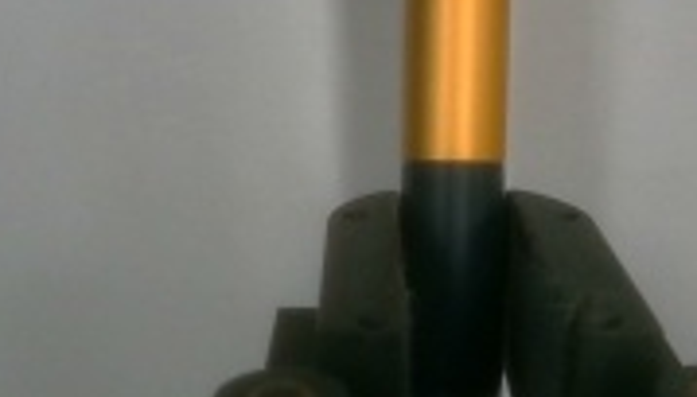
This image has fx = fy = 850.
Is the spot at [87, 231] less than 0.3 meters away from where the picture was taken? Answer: Yes.
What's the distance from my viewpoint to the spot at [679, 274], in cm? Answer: 13.3 centimeters.
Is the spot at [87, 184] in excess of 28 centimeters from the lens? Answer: No.
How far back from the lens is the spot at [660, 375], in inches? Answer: 2.7 inches.
